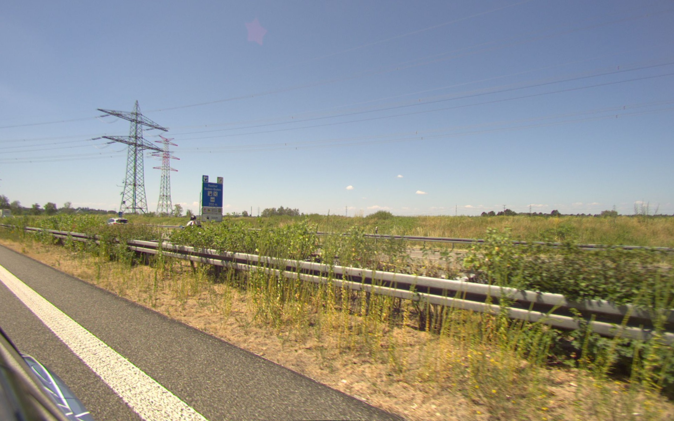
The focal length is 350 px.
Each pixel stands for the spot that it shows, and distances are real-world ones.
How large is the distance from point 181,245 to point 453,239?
18191mm

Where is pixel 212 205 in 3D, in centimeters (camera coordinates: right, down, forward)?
(-1608, -55, 4743)

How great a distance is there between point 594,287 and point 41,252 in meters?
17.4

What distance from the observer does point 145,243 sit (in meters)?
9.36

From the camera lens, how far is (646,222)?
67.5 feet

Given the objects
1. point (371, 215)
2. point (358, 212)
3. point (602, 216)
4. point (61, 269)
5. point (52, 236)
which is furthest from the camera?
point (358, 212)

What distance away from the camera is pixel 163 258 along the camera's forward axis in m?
11.7

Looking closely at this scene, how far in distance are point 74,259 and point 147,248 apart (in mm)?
4712

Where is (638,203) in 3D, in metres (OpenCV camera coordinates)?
(18.41, -0.35, 21.01)

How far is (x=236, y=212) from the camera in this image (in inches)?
317

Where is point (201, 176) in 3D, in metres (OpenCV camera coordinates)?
(-17.07, -4.16, 45.86)

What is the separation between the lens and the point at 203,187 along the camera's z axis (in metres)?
46.5

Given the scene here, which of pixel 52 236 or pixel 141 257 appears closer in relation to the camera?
pixel 141 257

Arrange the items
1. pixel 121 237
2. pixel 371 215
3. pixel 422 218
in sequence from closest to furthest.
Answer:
pixel 121 237 → pixel 422 218 → pixel 371 215

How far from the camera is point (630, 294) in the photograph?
2.84 metres

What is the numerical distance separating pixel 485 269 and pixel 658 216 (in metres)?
23.4

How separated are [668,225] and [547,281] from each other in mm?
23149

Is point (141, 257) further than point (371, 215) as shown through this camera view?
No

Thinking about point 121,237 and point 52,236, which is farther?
point 52,236

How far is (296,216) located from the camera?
40.7 metres

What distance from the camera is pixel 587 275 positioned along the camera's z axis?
302cm

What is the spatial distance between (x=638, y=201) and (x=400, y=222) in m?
15.5

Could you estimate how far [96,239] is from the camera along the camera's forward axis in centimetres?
1156
